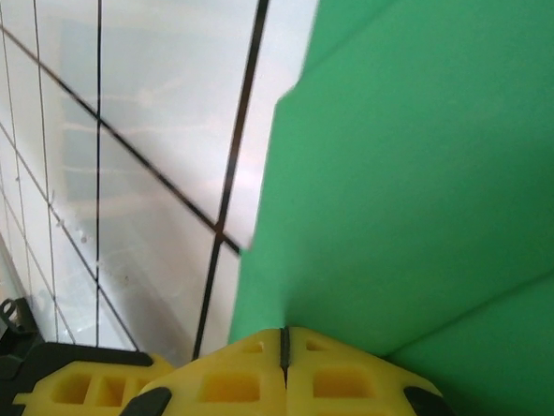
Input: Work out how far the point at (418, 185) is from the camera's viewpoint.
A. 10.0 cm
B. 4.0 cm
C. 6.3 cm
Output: C
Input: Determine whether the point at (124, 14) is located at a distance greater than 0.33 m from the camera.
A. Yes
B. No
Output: B
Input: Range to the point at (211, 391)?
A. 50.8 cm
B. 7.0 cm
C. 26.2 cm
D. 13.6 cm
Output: B
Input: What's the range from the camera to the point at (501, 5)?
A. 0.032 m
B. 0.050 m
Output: B
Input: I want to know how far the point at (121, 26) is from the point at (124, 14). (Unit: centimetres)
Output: 0.6 cm.
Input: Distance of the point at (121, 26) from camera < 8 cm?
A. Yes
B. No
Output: B
